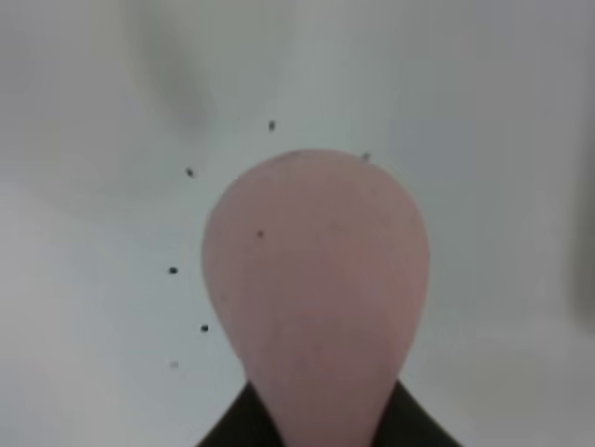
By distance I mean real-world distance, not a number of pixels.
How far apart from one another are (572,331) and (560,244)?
0.044 metres

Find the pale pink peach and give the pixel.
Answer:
(316, 278)

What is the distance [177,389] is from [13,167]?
104mm

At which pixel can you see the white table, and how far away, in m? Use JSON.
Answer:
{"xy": [502, 141], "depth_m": 0.206}

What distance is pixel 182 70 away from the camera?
0.179 meters

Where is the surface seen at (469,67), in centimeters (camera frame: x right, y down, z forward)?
(5.6, -5.4, 19.3)

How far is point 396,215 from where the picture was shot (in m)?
0.212

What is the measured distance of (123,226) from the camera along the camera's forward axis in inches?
7.76

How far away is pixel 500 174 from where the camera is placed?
0.211 m

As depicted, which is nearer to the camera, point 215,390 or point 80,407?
point 215,390

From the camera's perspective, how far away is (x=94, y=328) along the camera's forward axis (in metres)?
0.211

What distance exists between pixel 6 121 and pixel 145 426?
129 millimetres

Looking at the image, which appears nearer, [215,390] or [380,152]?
[215,390]

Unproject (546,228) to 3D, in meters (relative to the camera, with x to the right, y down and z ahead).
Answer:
(0.095, 0.001, 0.223)

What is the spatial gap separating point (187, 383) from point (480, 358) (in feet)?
0.406

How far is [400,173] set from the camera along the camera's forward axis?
0.674 feet

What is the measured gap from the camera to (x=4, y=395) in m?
0.216

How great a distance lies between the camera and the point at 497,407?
256 millimetres
